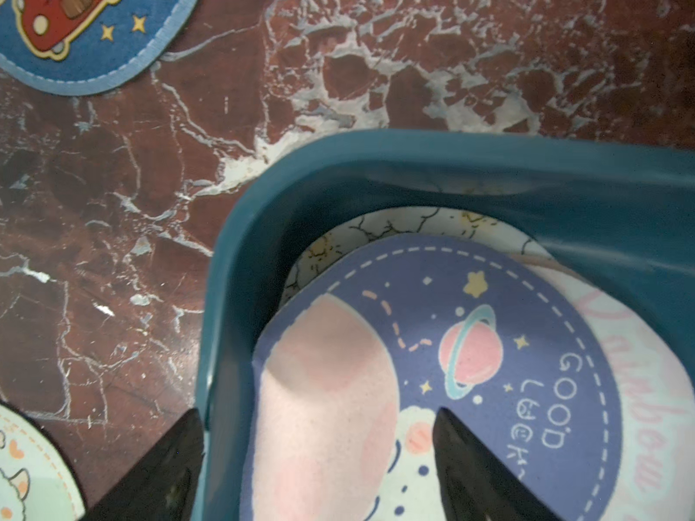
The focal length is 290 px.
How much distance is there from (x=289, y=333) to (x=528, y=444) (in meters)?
0.12

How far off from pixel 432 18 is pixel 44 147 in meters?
0.23

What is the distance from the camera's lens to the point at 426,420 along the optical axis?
0.14m

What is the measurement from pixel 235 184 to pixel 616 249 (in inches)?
7.19

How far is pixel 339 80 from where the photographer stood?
5.80 inches

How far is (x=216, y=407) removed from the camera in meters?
0.10

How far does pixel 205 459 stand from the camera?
9.7cm

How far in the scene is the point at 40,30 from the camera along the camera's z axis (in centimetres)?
14.8

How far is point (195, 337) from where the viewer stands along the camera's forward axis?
171mm

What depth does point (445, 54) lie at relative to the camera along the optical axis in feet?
0.47

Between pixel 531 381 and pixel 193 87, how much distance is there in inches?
8.44

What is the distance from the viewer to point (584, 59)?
14.2cm

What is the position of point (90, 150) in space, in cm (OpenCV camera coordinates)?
(-15.5, -6.2, 15.9)

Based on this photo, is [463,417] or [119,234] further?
[119,234]

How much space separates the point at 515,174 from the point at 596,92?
0.10 metres

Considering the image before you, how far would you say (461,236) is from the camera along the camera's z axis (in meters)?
0.14

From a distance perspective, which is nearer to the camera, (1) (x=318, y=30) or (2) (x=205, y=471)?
(2) (x=205, y=471)

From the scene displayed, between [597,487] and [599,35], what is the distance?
7.22 inches

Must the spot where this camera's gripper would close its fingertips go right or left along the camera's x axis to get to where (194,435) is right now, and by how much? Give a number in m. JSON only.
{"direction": "left", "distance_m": 0.037}

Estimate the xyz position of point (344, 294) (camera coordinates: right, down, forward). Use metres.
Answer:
(-0.002, 0.013, 0.122)

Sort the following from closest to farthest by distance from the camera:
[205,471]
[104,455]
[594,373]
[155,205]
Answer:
1. [205,471]
2. [594,373]
3. [155,205]
4. [104,455]

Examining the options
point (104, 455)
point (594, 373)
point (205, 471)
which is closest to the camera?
point (205, 471)

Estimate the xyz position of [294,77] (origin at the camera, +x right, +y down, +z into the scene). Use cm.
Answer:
(-2.8, -8.9, 14.8)

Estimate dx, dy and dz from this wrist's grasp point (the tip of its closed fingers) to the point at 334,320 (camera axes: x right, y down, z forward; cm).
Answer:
(0.4, -2.6, 2.6)

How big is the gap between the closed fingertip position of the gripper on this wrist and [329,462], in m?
0.04

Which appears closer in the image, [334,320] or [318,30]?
[334,320]

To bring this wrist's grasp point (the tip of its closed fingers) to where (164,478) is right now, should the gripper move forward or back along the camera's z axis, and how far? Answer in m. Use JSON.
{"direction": "back", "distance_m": 0.027}
